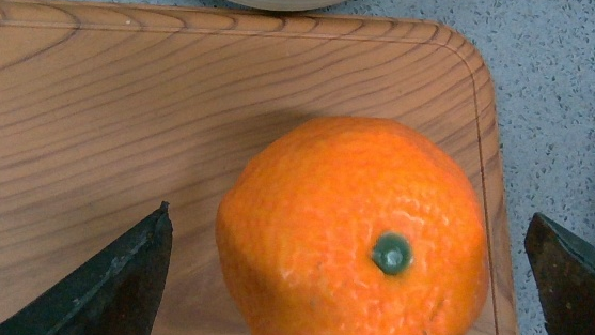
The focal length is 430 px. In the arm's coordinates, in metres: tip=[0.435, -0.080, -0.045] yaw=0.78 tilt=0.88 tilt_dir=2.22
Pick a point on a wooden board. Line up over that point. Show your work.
Wooden board: pixel (106, 110)
Where the gripper would land: (349, 226)
Gap right in the image ≈ -0.075 m
Gap up in the image ≈ 0.046 m
Image right, in the arm's axes = (cos(yaw), sin(yaw)) = (cos(0.78), sin(0.78)) = (0.711, 0.703)
Image up, in the arm's axes = (-sin(yaw), cos(yaw)) = (-0.703, 0.711)
Move = gap right × image right + gap up × image up = -0.075 × (0.711, 0.703) + 0.046 × (-0.703, 0.711) = (-0.086, -0.020) m
New position = tip + move = (0.435, -0.080) + (-0.086, -0.020) = (0.349, -0.100) m
Length of the move = √((-0.086)² + (-0.020)²) = 0.088 m
Lined up to begin with (within 0.02 m)? 0.088 ≥ 0.02, so no
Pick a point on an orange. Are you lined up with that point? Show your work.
Orange: pixel (353, 239)
Where the gripper would land: (349, 226)
Gap right in the image ≈ -0.001 m
Gap up in the image ≈ -0.004 m
Image right, in the arm's axes = (cos(yaw), sin(yaw)) = (cos(0.78), sin(0.78)) = (0.711, 0.703)
Image up, in the arm's axes = (-sin(yaw), cos(yaw)) = (-0.703, 0.711)
Move = gap right × image right + gap up × image up = -0.001 × (0.711, 0.703) + (-0.004) × (-0.703, 0.711) = (0.002, -0.004) m
New position = tip + move = (0.435, -0.080) + (0.002, -0.004) = (0.437, -0.084) m
Length of the move = √(0.002² + (-0.004)²) = 0.004 m
Lined up (within 0.02 m)? 0.004 < 0.02, so yes
